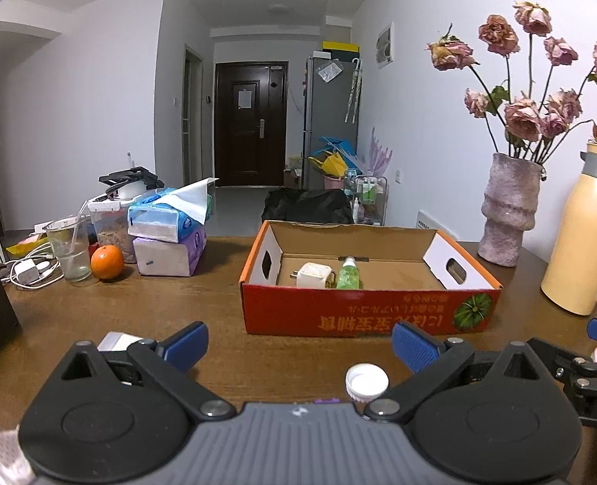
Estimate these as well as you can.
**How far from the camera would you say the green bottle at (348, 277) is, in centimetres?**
Roughly 40.1 cm.

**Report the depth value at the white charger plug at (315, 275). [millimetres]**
I'd say 403 mm.

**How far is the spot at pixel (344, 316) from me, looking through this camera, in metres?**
Roughly 0.312 m from the viewpoint.

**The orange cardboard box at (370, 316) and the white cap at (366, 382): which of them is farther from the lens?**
I'd go with the orange cardboard box.

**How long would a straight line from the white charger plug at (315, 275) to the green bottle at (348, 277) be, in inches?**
I get 1.8 in.

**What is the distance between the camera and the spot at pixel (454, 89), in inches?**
Somewhere near 42.1 in.

